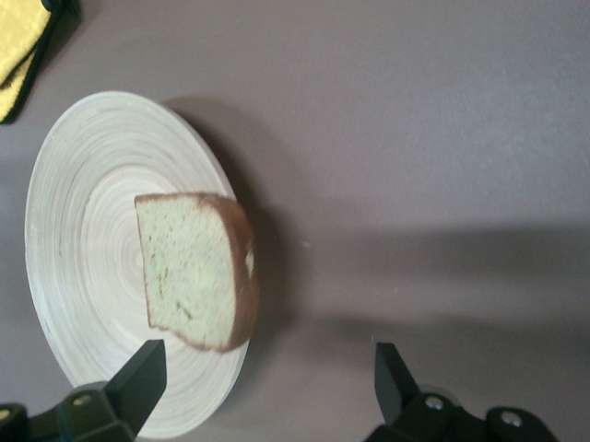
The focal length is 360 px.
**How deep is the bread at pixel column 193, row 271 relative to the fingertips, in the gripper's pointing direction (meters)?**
0.089

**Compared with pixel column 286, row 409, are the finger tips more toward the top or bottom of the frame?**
top

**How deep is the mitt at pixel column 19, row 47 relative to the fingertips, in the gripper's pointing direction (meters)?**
0.244

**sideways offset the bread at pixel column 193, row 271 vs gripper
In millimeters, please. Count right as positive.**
-61

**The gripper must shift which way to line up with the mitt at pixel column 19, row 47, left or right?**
left

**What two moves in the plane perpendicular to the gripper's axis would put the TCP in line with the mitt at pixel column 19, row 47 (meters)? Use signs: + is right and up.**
[-0.283, 0.220]

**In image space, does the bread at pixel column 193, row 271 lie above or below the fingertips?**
above

